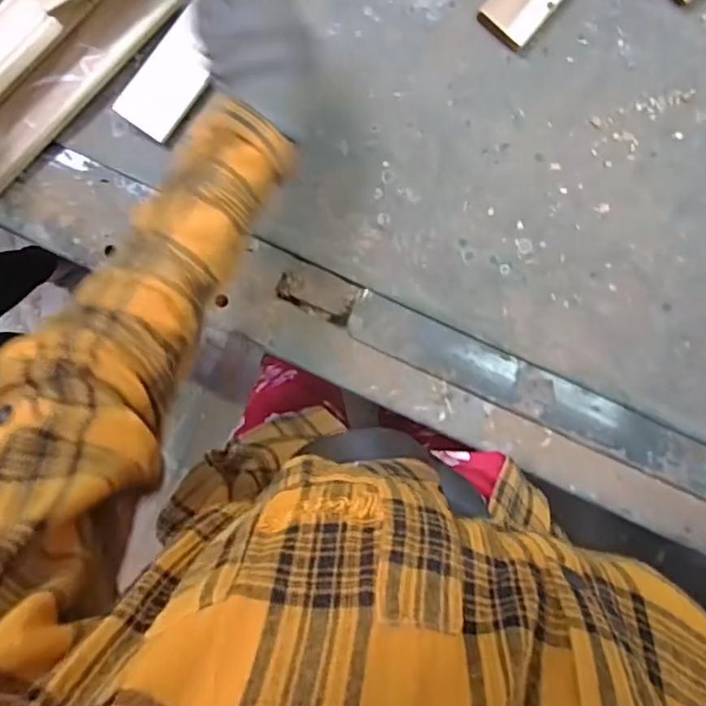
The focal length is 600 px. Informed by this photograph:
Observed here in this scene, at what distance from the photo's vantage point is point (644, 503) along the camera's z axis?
0.580 metres

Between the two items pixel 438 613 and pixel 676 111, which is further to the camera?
pixel 676 111

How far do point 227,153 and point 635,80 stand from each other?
0.384 metres

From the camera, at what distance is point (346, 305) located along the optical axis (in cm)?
56.8

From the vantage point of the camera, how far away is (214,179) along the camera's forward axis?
386 millimetres

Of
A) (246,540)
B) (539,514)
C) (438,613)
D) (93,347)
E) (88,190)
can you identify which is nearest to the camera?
(438,613)

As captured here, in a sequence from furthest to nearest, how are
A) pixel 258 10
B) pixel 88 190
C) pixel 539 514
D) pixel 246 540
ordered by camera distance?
pixel 88 190 > pixel 539 514 > pixel 258 10 > pixel 246 540

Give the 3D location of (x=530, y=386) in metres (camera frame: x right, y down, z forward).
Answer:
(0.163, 0.027, 0.558)

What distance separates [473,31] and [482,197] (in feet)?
0.503

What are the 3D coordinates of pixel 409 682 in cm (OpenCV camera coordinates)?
(1.7, 9.4, 19.7)

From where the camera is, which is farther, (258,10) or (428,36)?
(428,36)

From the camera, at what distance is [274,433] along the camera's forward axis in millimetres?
599

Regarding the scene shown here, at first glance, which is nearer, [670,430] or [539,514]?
[539,514]

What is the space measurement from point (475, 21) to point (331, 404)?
16.76 inches

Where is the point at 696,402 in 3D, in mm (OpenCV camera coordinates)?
(322, 43, 566)

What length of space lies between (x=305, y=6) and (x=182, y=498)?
1.405ft

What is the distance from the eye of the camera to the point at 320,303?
568mm

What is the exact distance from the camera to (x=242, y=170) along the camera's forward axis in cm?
39.5

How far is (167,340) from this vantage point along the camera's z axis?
14.43 inches

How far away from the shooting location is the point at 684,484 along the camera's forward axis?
22.34 inches

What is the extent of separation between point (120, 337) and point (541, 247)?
37.0 cm

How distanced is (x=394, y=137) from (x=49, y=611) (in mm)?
435

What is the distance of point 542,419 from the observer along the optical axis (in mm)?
560
